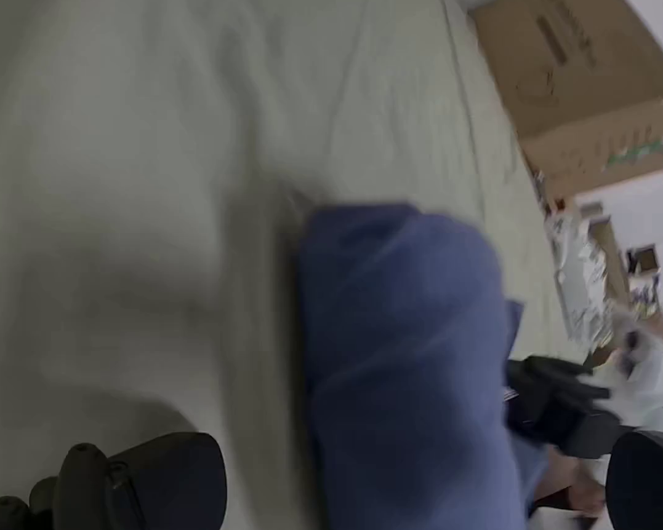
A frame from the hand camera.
### Find how much deeper the surface at (548, 291) is than the surface at (536, 438) in this image. (in m) Number only.
0.385

